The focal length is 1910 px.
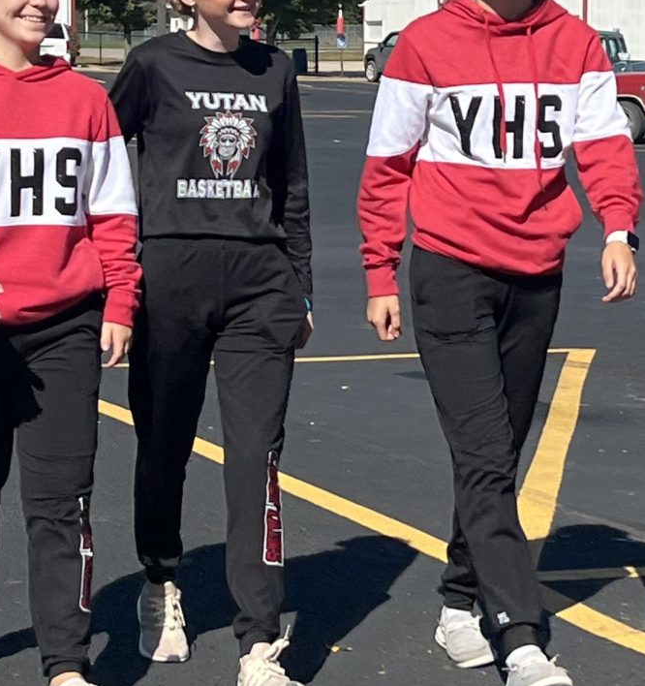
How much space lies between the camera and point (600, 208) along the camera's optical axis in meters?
4.79

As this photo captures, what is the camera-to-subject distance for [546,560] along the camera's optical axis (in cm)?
603

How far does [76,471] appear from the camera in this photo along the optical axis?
4.41 meters

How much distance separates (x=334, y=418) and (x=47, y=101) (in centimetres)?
393

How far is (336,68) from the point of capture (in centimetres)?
6724

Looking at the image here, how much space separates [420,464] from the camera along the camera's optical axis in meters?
7.29

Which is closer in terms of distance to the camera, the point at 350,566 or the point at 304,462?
the point at 350,566

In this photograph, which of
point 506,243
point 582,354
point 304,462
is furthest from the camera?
point 582,354

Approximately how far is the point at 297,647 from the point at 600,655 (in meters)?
0.79

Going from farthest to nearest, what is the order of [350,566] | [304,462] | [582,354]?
[582,354]
[304,462]
[350,566]

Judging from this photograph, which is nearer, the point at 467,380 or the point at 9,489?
the point at 467,380

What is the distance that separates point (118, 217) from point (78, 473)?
1.97 feet

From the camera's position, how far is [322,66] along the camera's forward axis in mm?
69328

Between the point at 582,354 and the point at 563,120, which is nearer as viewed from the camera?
the point at 563,120

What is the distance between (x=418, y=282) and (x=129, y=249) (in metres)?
0.75

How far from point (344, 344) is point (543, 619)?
4.91m

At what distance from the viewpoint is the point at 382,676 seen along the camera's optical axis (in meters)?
4.84

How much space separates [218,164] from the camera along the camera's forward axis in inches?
183

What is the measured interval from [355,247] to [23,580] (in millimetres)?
9333

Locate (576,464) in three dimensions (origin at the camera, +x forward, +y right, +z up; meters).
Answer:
(7.38, 0.97, -0.46)

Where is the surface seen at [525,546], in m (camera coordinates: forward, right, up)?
(4.65, 0.49, -0.49)

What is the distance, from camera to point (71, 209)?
439 centimetres

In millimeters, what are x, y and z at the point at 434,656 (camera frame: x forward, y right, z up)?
(5020, 289, -812)
